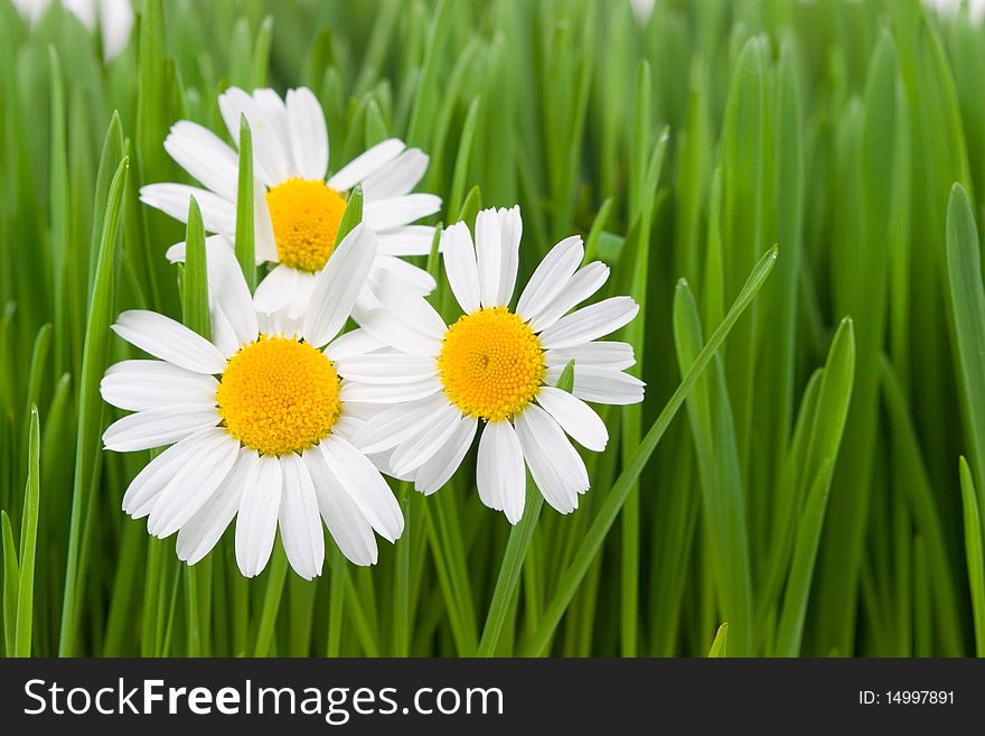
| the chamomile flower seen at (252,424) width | 4.2cm |
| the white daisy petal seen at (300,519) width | 0.5cm |
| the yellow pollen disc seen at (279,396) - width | 1.5cm |
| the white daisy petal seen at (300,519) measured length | 1.5cm |
